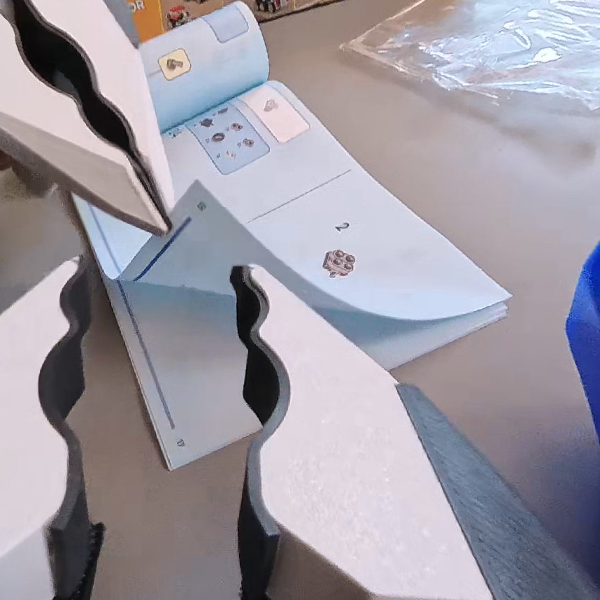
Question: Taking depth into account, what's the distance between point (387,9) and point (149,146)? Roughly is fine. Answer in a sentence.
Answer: I get 0.24m.

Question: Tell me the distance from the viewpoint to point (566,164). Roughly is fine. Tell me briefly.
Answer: Roughly 0.26m from the viewpoint.

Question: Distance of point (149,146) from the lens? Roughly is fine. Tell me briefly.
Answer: Somewhere near 0.18m.

